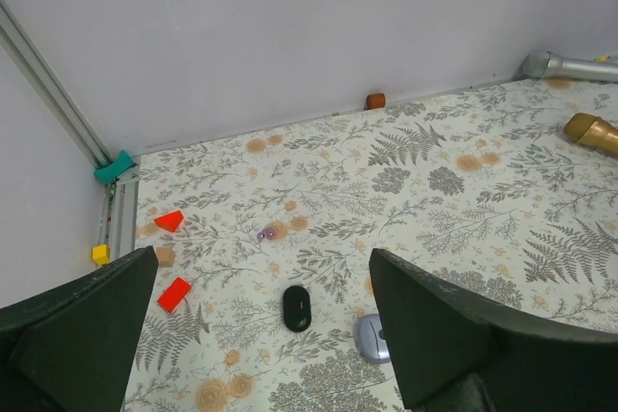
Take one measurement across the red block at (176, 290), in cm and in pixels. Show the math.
Actual span ≈ 5.3 cm
Opposite edges: (162, 308), (185, 281)
Apparent span = √((185 − 162)² + (308 − 281)²) = 35 px
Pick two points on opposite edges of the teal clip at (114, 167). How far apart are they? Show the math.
Actual span ≈ 7.7 cm
Opposite edges: (99, 179), (130, 156)
Apparent span = √((130 − 99)² + (179 − 156)²) = 39 px
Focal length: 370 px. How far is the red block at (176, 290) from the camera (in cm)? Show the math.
Distance from the camera = focal length × actual span ÷ apparent span = 370 × 5.3 ÷ 35 = 56.0 cm
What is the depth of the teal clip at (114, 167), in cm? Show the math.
Distance from the camera = focal length × actual span ÷ apparent span = 370 × 7.7 ÷ 39 = 73.1 cm
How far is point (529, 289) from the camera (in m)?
0.508
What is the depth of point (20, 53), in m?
0.548
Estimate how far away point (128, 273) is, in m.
0.120
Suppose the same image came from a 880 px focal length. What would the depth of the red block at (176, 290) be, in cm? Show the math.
Distance from the camera = focal length × actual span ÷ apparent span = 880 × 5.3 ÷ 35 = 133.3 cm
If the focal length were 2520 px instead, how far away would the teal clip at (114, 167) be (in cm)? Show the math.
Distance from the camera = focal length × actual span ÷ apparent span = 2520 × 7.7 ÷ 39 = 497.5 cm
